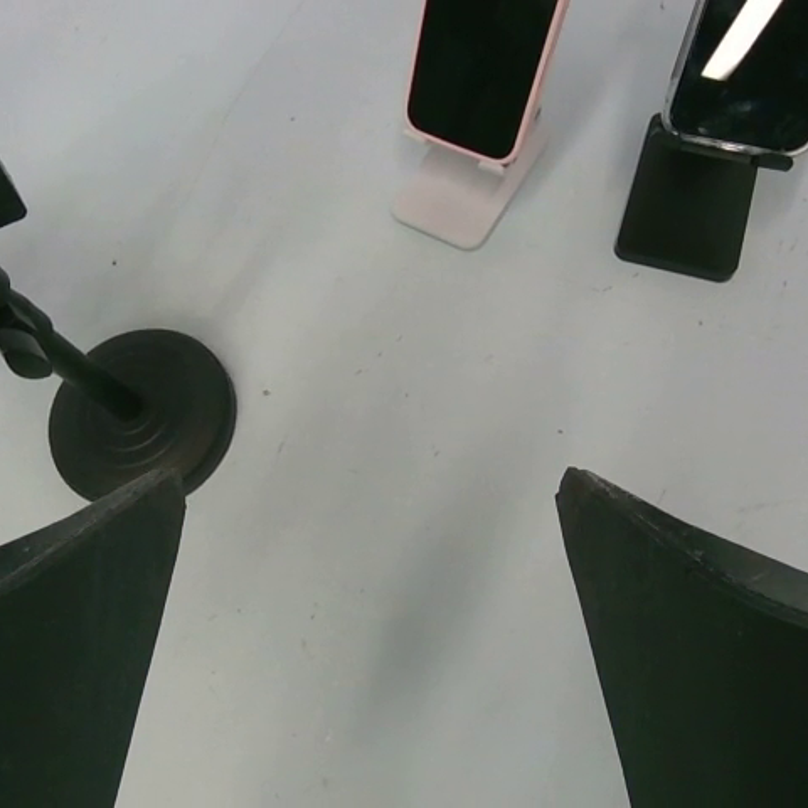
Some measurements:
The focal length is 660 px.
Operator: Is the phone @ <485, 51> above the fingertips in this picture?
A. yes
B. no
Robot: A.
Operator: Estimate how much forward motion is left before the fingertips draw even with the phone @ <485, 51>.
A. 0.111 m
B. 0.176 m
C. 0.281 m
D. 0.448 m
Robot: C.
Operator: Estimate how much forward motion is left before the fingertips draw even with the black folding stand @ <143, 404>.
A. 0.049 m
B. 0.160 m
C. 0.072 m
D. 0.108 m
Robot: B.
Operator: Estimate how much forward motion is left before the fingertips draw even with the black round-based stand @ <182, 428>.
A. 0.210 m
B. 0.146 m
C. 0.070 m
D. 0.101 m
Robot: B.
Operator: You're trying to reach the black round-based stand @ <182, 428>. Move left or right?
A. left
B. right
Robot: A.
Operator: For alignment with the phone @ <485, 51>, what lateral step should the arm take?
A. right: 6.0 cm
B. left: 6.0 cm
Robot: A.
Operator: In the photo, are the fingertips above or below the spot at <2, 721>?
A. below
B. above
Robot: B.
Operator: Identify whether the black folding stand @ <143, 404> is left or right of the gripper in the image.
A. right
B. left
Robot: B.
